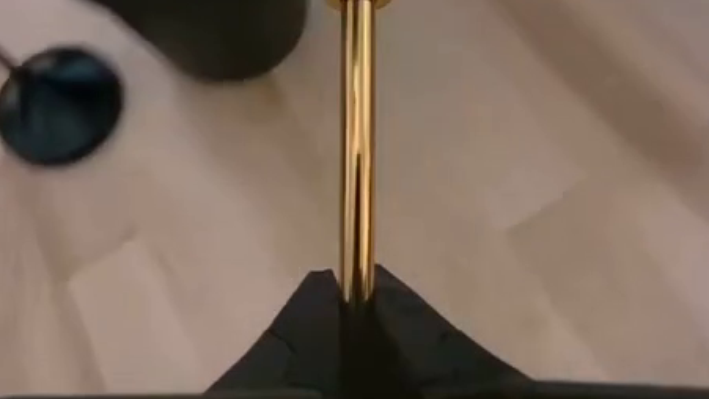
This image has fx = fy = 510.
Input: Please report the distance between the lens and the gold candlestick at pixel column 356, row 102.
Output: 0.094 m
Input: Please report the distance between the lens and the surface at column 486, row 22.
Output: 0.261 m
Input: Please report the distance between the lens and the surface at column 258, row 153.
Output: 0.245 m
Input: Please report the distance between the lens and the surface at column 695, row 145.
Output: 0.239 m
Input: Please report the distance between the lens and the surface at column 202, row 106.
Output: 0.254 m
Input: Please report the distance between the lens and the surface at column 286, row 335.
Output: 0.071 m
